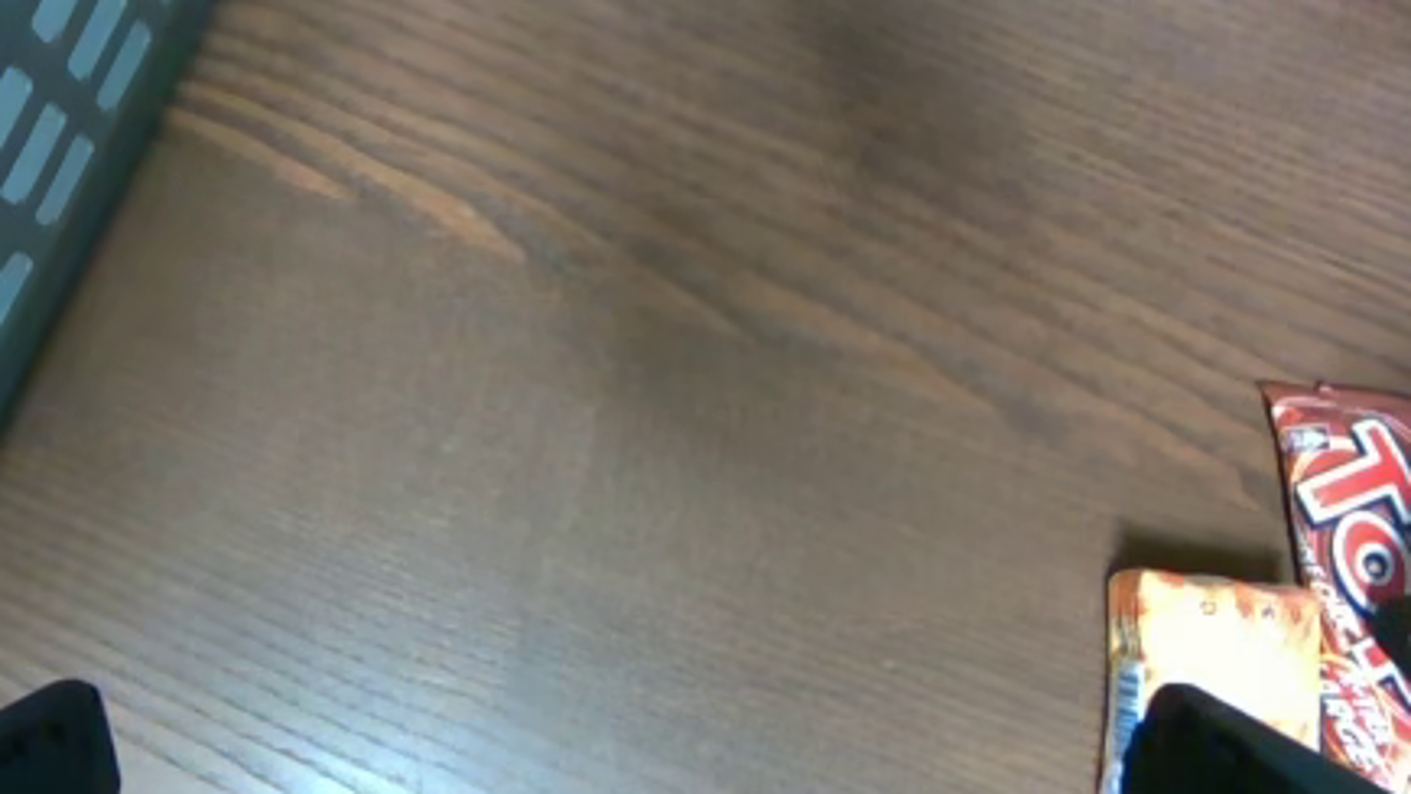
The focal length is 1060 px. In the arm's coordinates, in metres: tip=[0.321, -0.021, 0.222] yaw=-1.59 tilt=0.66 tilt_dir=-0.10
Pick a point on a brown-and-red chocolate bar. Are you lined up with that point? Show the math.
Brown-and-red chocolate bar: at (1360, 450)
Going straight down, the gripper lands at: (568, 632)
Offset right in the image ≈ 0.253 m
Offset up in the image ≈ 0.057 m
Image right, in the arm's axes = (cos(yaw), sin(yaw)) = (cos(-1.59), sin(-1.59)) = (-0.019, -1.000)
Image up, in the arm's axes = (-sin(yaw), cos(yaw)) = (1.000, -0.019)
Move = offset right × image right + offset up × image up = 0.253 × (-0.019, -1.000) + 0.057 × (1.000, -0.019) = (0.052, -0.254) m
Goal = tip + move = (0.321, -0.021) + (0.052, -0.254) = (0.373, -0.275) m
Distance to move = √(0.052² + (-0.254)²) = 0.259 m
Lined up (within 0.02 m)? 0.259 ≥ 0.02, so no
